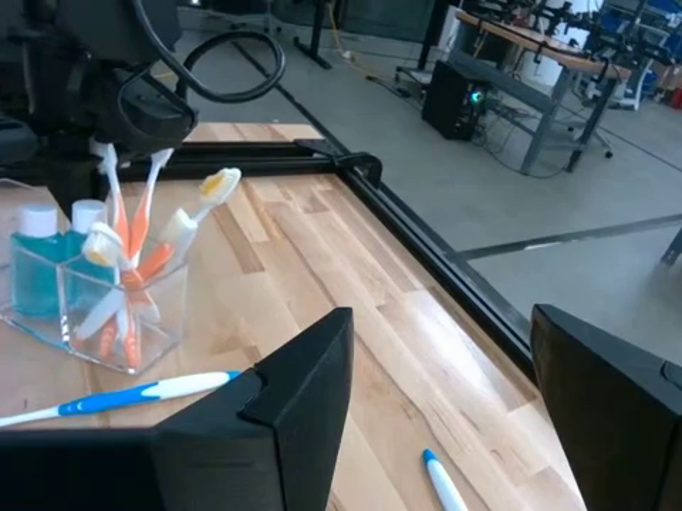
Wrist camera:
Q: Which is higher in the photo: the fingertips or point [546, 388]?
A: The fingertips
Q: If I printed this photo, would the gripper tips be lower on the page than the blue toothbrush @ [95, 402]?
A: No
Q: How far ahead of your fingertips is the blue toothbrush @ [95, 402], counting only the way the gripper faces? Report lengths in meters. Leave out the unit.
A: 0.165
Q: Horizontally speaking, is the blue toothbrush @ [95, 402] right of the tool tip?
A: No
